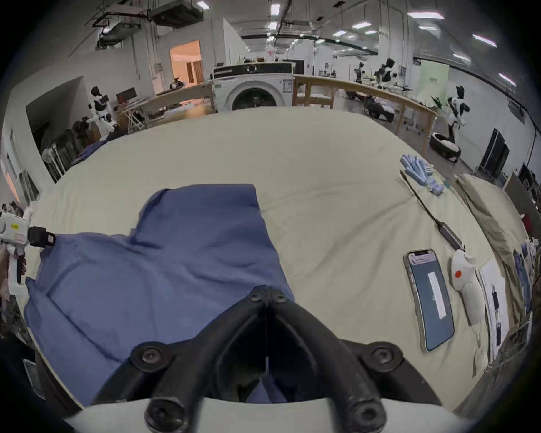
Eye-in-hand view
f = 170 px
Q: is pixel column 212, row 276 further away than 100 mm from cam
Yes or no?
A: yes
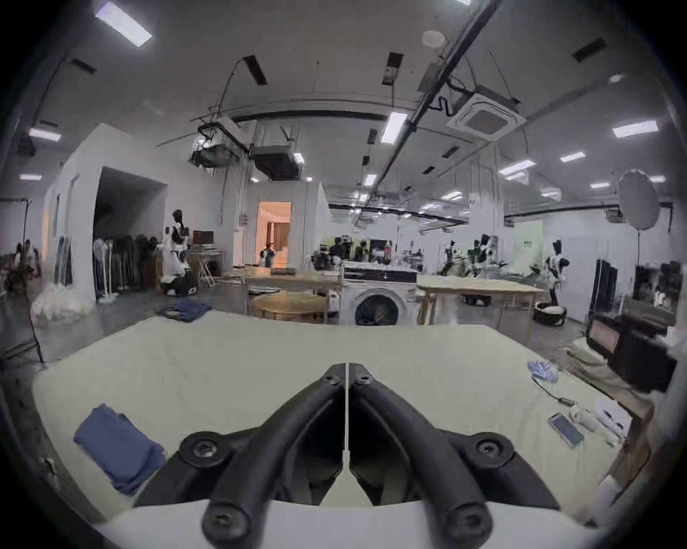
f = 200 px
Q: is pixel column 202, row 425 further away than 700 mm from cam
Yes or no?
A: no
